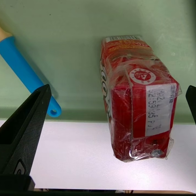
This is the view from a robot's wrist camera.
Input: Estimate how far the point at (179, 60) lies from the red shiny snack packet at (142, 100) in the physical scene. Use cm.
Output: around 9.9 centimetres
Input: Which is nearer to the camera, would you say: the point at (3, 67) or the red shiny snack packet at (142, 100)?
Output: the red shiny snack packet at (142, 100)
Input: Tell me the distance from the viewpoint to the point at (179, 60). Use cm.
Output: around 16.1 centimetres
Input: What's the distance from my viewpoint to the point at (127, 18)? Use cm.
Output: around 14.5 centimetres
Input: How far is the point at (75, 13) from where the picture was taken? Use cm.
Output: around 14.4 centimetres
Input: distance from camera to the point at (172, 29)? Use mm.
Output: around 149 millimetres
